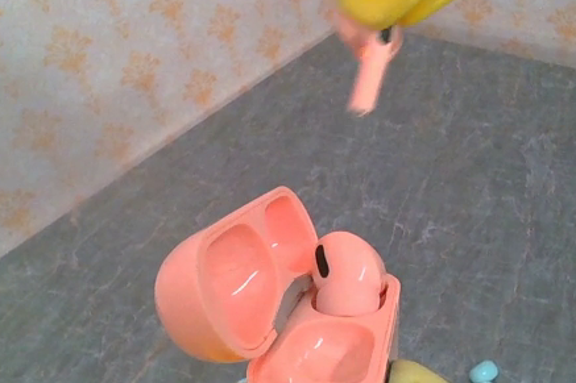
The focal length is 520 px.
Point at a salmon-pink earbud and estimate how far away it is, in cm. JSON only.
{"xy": [348, 274], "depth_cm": 10.4}
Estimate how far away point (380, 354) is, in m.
0.083
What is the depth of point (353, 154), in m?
0.611
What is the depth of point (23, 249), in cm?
58.0
